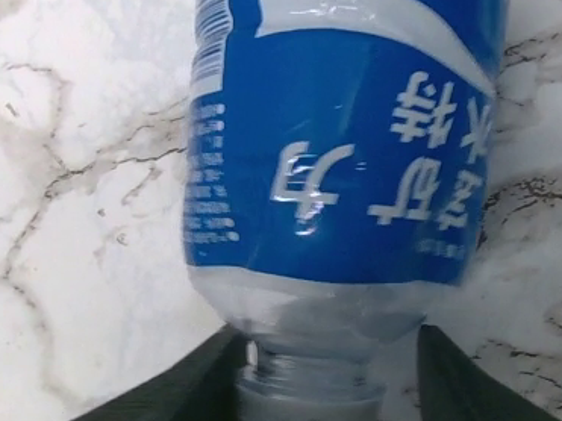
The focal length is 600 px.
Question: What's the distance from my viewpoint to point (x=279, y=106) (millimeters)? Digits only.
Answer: 103

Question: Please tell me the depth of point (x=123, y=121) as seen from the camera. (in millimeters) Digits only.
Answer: 189

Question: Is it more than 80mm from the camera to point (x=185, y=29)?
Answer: Yep

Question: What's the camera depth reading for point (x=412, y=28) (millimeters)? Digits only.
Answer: 103

